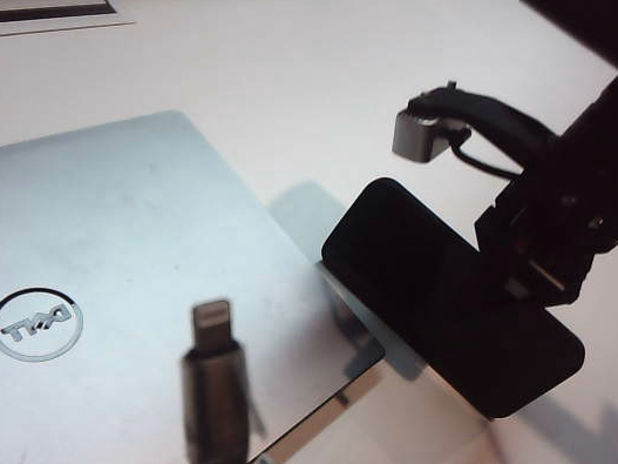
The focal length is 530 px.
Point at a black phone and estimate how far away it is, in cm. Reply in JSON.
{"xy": [502, 351], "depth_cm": 32.1}
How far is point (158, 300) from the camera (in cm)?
29.0
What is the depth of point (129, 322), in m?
0.276
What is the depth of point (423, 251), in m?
0.337
